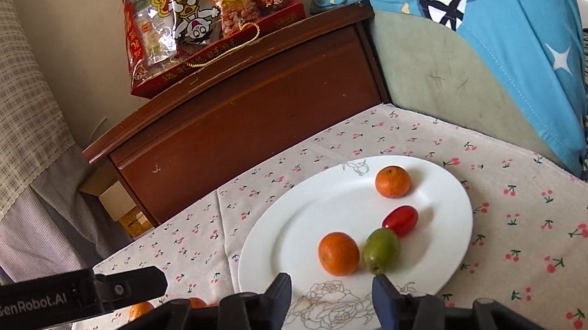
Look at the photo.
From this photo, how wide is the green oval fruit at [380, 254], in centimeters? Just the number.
3
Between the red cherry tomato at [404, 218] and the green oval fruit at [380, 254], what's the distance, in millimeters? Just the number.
42
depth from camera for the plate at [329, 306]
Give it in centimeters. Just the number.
21
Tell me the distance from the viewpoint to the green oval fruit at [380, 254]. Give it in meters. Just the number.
0.21
